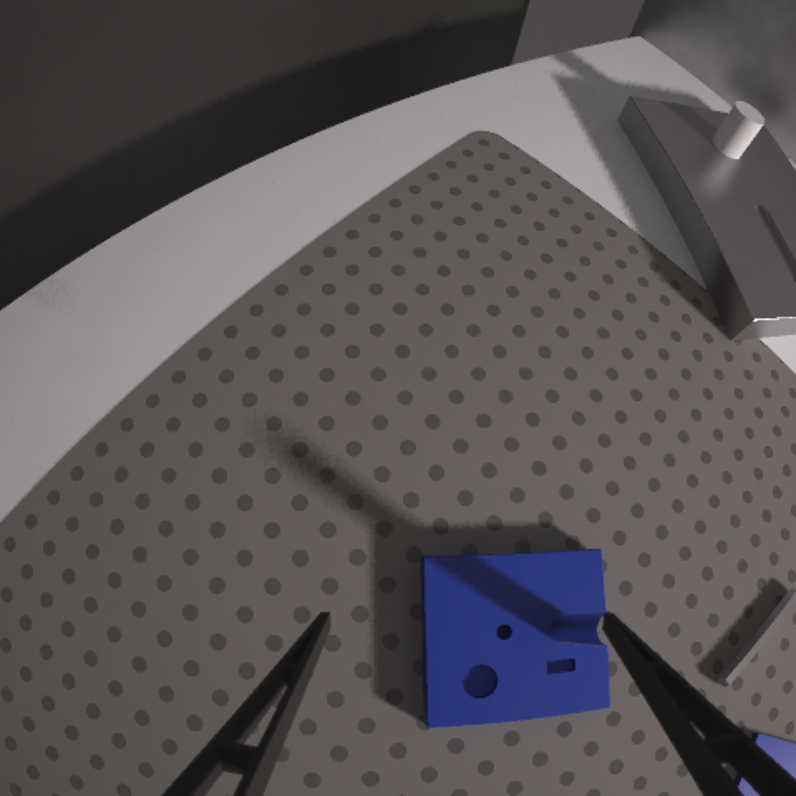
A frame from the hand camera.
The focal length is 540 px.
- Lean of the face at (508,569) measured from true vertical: 90°
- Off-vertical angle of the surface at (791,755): 90°
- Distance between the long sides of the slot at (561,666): 0.6 centimeters
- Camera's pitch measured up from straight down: 23°
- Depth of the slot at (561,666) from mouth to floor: 0.4 centimeters
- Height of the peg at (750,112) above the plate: 4.2 centimeters
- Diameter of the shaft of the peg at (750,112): 2.9 centimeters
